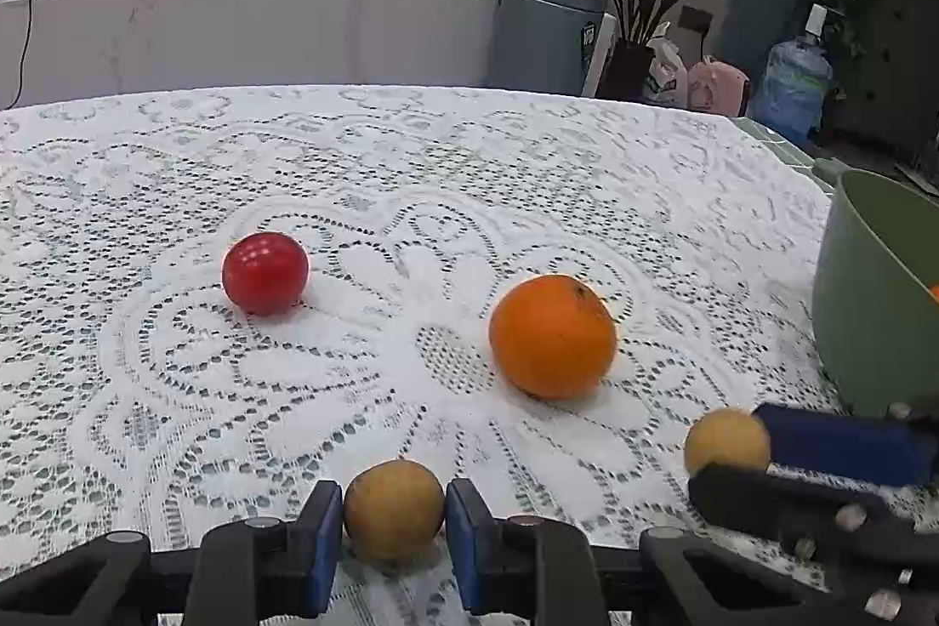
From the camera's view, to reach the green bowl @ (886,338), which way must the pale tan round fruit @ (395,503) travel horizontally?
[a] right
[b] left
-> [a]
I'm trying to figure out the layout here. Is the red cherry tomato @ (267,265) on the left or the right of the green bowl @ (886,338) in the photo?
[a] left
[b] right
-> [a]
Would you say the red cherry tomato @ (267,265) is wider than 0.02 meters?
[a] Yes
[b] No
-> [a]
